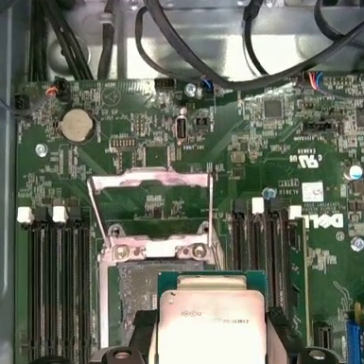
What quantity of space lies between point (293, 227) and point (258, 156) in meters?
0.048

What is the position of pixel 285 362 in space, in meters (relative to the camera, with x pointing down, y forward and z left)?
(0.055, 0.115, -0.032)

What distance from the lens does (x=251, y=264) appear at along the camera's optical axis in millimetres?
225

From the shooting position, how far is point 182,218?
232 mm

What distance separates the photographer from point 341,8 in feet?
0.824

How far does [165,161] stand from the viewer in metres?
0.235

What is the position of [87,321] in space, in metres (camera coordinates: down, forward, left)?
(0.084, 0.228, 0.057)

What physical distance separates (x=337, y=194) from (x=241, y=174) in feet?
0.199

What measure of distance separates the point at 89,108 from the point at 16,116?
4.6 centimetres

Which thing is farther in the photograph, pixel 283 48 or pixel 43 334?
pixel 283 48

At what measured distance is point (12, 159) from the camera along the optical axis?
0.235m

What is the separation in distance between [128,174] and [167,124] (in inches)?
2.56

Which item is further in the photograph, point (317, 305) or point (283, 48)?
point (283, 48)

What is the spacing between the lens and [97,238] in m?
0.232

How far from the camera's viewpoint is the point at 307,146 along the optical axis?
233 millimetres

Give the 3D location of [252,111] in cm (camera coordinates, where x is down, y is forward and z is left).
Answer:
(-4.4, 23.5, -4.5)

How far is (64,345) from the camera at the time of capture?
0.228 meters

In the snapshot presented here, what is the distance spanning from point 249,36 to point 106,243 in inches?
6.25

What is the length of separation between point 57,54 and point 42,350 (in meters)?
0.190

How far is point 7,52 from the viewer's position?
0.754 feet
